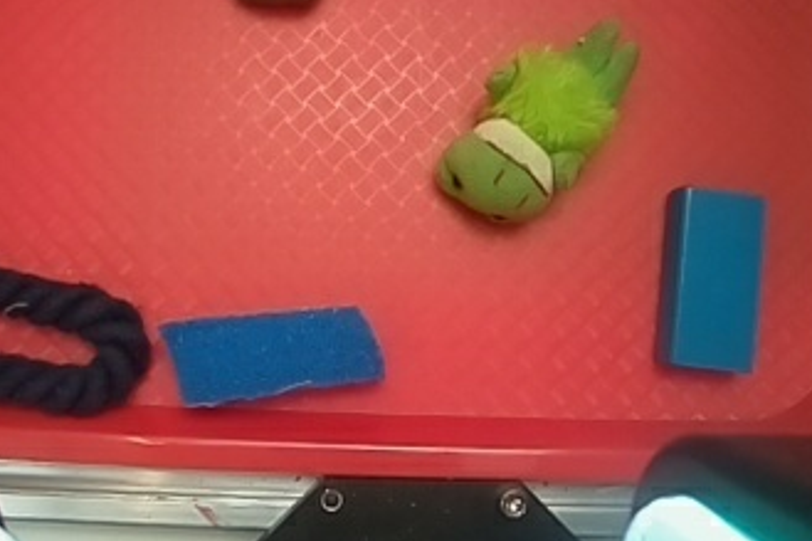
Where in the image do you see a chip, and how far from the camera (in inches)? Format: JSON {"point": null, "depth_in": null}
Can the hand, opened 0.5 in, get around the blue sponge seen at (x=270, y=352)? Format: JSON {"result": false}
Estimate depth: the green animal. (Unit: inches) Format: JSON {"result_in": 10.4}
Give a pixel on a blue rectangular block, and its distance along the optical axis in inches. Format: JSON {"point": [712, 275], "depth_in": 10.9}
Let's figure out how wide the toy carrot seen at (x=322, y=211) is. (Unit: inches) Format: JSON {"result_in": null}
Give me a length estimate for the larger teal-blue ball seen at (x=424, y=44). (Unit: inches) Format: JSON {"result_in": null}
